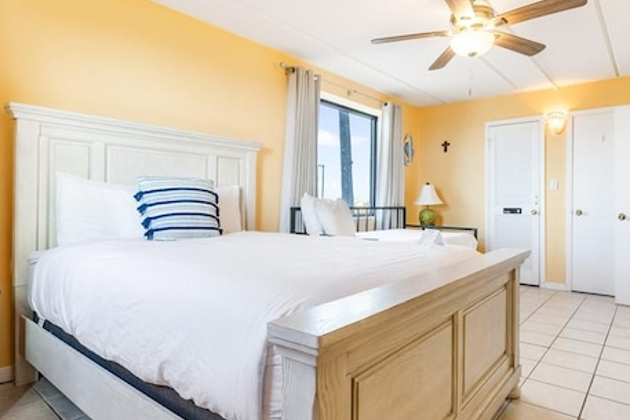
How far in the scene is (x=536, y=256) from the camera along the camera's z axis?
466cm

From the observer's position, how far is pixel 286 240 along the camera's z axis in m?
2.29

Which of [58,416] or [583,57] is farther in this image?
[583,57]

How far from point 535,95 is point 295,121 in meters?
3.11

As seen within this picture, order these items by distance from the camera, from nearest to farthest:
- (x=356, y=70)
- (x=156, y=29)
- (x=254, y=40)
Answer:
(x=156, y=29) → (x=254, y=40) → (x=356, y=70)

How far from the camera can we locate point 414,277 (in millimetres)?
1300

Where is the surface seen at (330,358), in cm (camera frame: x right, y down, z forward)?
(3, 31, 81)

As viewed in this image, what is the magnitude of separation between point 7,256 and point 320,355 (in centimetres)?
241

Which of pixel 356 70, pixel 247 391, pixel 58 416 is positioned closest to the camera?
pixel 247 391

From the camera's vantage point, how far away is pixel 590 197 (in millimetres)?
4270

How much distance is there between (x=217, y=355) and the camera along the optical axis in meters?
1.06

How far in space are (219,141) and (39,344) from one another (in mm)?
1767

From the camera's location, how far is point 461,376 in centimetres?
145

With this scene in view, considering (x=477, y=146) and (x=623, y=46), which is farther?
(x=477, y=146)

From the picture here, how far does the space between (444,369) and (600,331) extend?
8.36 ft

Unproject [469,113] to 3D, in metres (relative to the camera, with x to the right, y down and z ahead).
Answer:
(2.14, -1.33, 5.27)

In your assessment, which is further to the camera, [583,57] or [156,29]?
[583,57]

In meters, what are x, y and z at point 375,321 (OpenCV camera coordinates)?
(0.14, 0.26, 0.90)

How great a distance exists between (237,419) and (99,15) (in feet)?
9.10

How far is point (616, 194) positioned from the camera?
12.6 feet

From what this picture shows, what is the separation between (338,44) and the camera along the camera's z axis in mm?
3554

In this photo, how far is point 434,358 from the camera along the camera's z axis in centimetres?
127

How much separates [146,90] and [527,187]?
14.2ft
